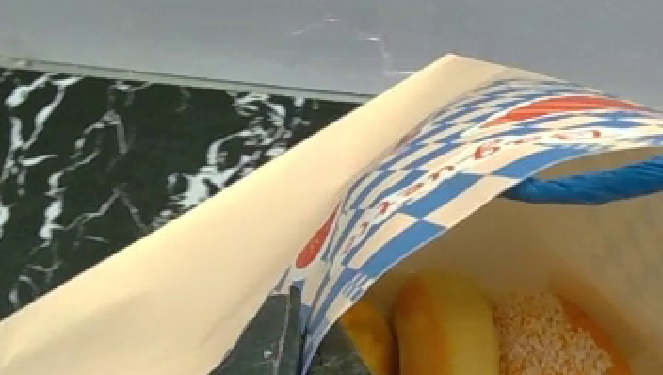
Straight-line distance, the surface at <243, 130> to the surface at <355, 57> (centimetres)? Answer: 9.4 cm
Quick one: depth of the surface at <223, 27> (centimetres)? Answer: 57.4 cm
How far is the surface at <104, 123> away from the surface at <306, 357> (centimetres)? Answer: 47.8 cm
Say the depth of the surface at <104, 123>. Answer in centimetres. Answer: 56.2 cm
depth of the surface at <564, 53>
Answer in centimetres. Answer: 55.4 cm
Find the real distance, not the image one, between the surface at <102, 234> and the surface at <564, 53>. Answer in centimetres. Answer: 32.5 cm
